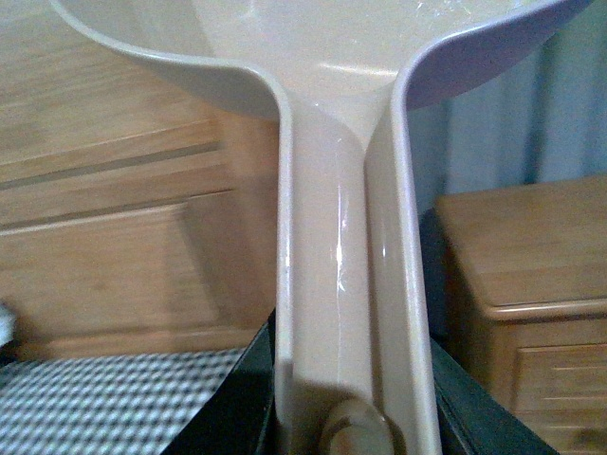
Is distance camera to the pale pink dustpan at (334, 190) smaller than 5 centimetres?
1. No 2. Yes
1
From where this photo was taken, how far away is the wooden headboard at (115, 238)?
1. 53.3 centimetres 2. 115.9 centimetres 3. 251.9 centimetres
1
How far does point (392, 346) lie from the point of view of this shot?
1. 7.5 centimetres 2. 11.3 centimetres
1
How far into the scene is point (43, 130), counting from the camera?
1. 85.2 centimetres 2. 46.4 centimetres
2
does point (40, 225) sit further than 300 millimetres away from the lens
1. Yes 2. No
1
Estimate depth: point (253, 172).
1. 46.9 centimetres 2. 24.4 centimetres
1
